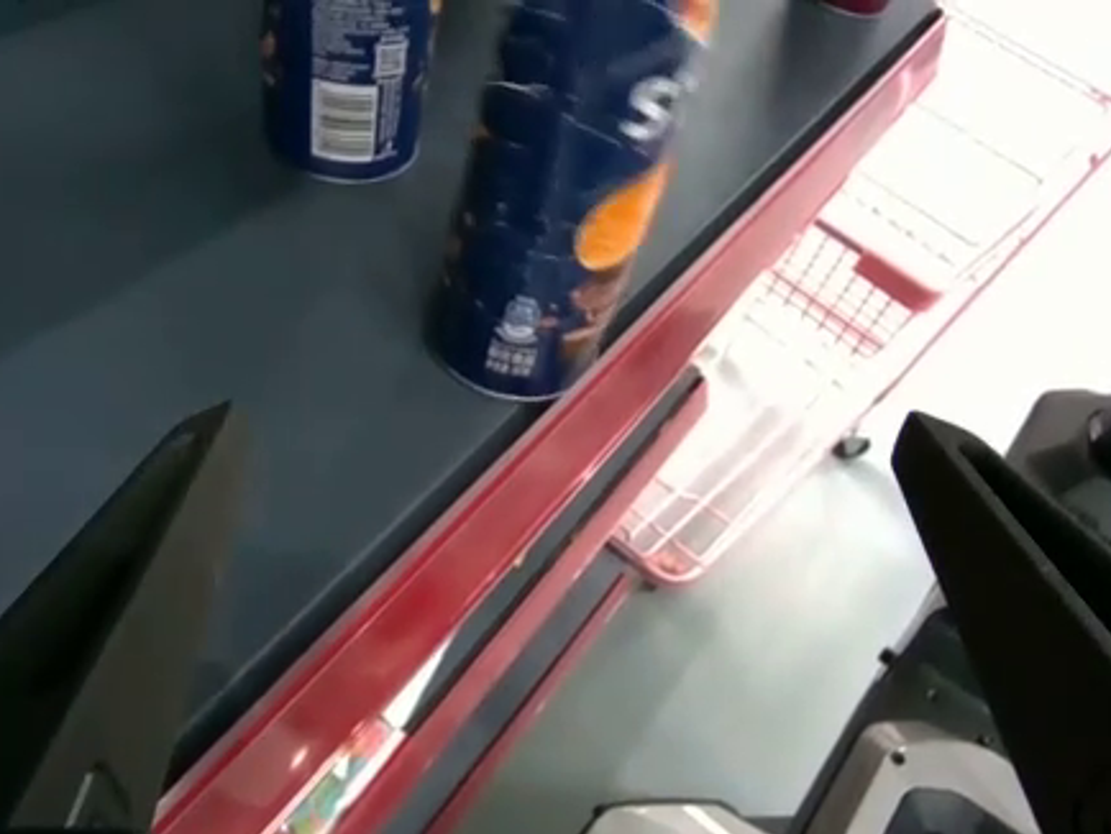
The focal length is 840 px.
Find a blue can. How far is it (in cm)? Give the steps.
Position in the image: (341, 47)
Edges: (264, 90), (423, 90)
Apparent size = 423 - 264 = 159 px
Physical size ~ 6.3 cm
Depth = focal length * physical size / apparent size = 840 * 6.3 / 159 = 33.3 cm
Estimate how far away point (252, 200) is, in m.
0.335
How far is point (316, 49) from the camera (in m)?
0.310
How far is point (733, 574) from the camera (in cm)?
146.8
